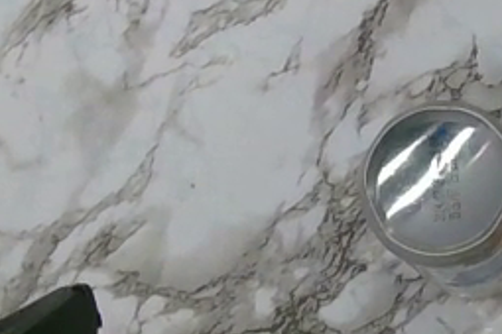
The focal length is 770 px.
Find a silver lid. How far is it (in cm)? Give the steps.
Position in the image: (445, 169)
Edge pixels: (444, 105), (444, 266)
Span in pixels = 266 - 105 = 161 px
Physical span ≈ 5.0 cm
Distance = focal length * physical span / span in pixels = 770 * 5.0 / 161 = 23.9 cm
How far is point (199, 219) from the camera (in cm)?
40.1
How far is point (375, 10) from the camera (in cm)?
39.8
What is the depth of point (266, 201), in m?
0.393
